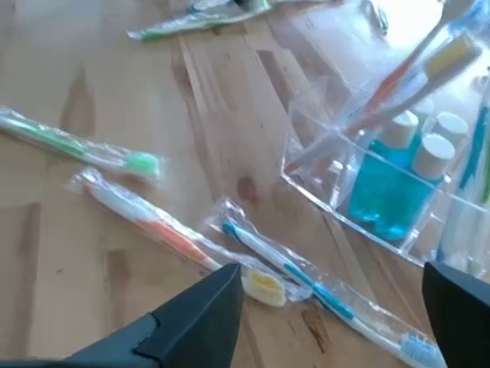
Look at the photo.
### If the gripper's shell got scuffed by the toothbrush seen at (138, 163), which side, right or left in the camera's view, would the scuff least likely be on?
Right

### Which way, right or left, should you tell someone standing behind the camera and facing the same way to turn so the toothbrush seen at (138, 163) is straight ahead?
Left

